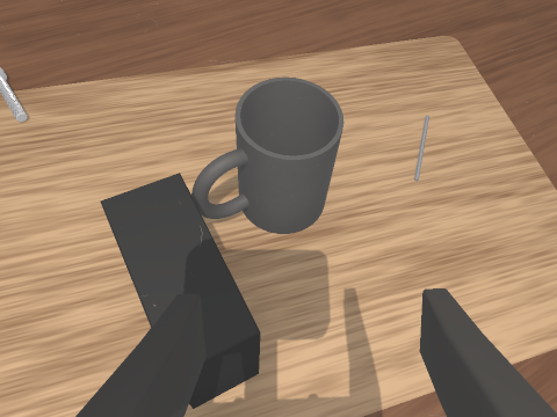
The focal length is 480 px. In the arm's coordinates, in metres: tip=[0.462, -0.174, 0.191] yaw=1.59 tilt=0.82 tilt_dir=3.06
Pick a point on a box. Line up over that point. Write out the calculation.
Box: pixel (186, 264)
Where the gripper would land if lowered straight down: (281, 416)
Gap right in the image ≈ -0.052 m
Gap up in the image ≈ 0.057 m
Image right, in the arm's axes = (cos(yaw), sin(yaw)) = (cos(1.59), sin(1.59)) = (-0.019, 1.000)
Image up, in the arm's axes = (-sin(yaw), cos(yaw)) = (-1.000, -0.019)
Move = gap right · image right + gap up · image up = -0.052 · (-0.019, 1.000) + 0.057 · (-1.000, -0.019) = (-0.056, -0.053) m
Goal = tip + move = (0.462, -0.174) + (-0.056, -0.053) = (0.406, -0.227) m
Length of the move = √((-0.056)² + (-0.053)²) = 0.077 m
Lined up before moving (within 0.02 m)? 0.077 ≥ 0.02, so no
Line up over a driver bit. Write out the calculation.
Driver bit: pixel (421, 148)
Where the gripper would land if lowered straight down: (281, 416)
Gap right in the image ≈ 0.113 m
Gap up in the image ≈ 0.206 m
Image right, in the arm's axes = (cos(yaw), sin(yaw)) = (cos(1.59), sin(1.59)) = (-0.019, 1.000)
Image up, in the arm's axes = (-sin(yaw), cos(yaw)) = (-1.000, -0.019)
Move = gap right · image right + gap up · image up = 0.113 · (-0.019, 1.000) + 0.206 · (-1.000, -0.019) = (-0.208, 0.109) m
Goal = tip + move = (0.462, -0.174) + (-0.208, 0.109) = (0.254, -0.065) m
Length of the move = √((-0.208)² + 0.109²) = 0.235 m
Lined up before moving (within 0.02 m)? 0.235 ≥ 0.02, so no
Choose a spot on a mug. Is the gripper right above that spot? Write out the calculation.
Mug: pixel (270, 176)
Where the gripper would land if lowered straight down: (281, 416)
Gap right in the image ≈ -0.013 m
Gap up in the image ≈ 0.124 m
Image right, in the arm's axes = (cos(yaw), sin(yaw)) = (cos(1.59), sin(1.59)) = (-0.019, 1.000)
Image up, in the arm's axes = (-sin(yaw), cos(yaw)) = (-1.000, -0.019)
Move = gap right · image right + gap up · image up = -0.013 · (-0.019, 1.000) + 0.124 · (-1.000, -0.019) = (-0.124, -0.015) m
Goal = tip + move = (0.462, -0.174) + (-0.124, -0.015) = (0.338, -0.189) m
Length of the move = √((-0.124)² + (-0.015)²) = 0.125 m
Lined up (within 0.02 m)? 0.125 ≥ 0.02, so no
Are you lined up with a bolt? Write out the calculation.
Bolt: pixel (6, 92)
Where the gripper would land if lowered straight down: (281, 416)
Gap right in the image ≈ -0.218 m
Gap up in the image ≈ 0.233 m
Image right, in the arm's axes = (cos(yaw), sin(yaw)) = (cos(1.59), sin(1.59)) = (-0.019, 1.000)
Image up, in the arm's axes = (-sin(yaw), cos(yaw)) = (-1.000, -0.019)
Move = gap right · image right + gap up · image up = -0.218 · (-0.019, 1.000) + 0.233 · (-1.000, -0.019) = (-0.229, -0.222) m
Goal = tip + move = (0.462, -0.174) + (-0.229, -0.222) = (0.233, -0.396) m
Length of the move = √((-0.229)² + (-0.222)²) = 0.319 m
Lined up (within 0.02 m)? 0.319 ≥ 0.02, so no
